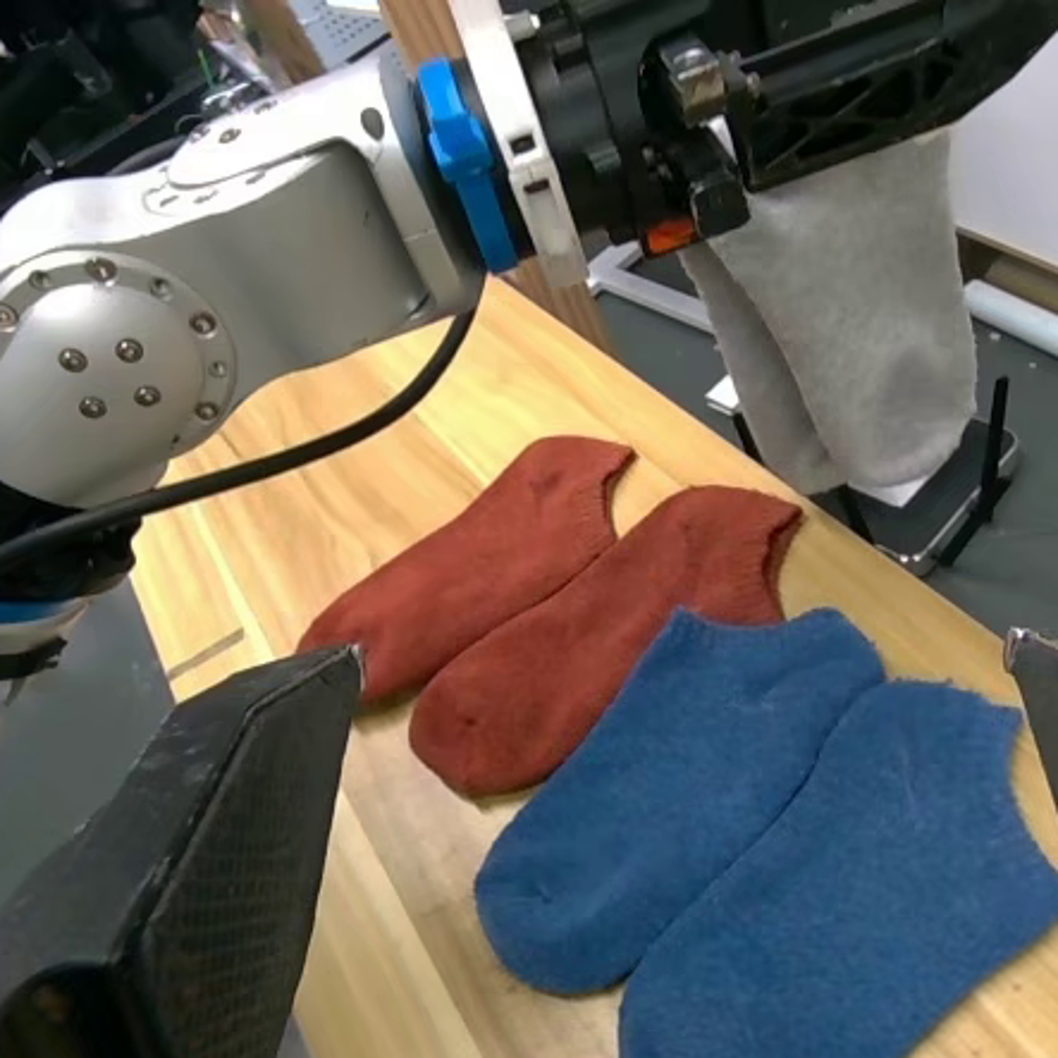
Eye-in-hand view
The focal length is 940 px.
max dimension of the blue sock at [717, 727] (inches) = 6.6
